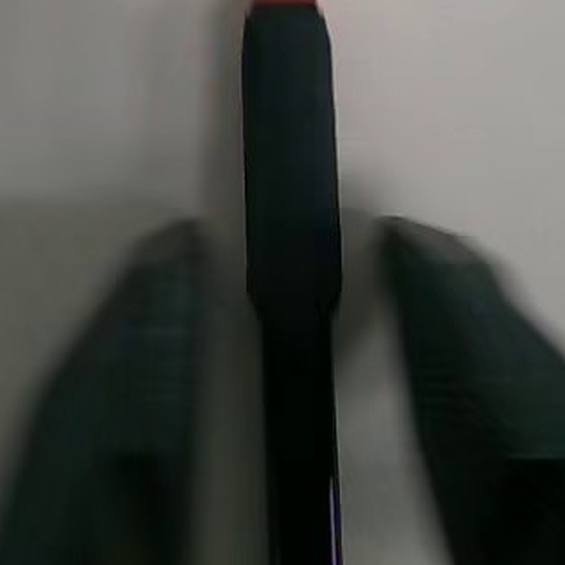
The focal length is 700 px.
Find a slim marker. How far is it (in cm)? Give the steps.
Position in the image: (289, 161)
Opposite edges: (245, 230), (340, 228)
Span in pixels = √((340 − 245)² + (230 − 228)²) = 95 px
Real span ≈ 1.3 cm
Depth = focal length × real span ÷ span in pixels = 700 × 1.3 ÷ 95 = 9.6 cm
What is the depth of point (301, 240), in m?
0.092
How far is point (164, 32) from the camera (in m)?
0.115
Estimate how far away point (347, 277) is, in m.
0.098
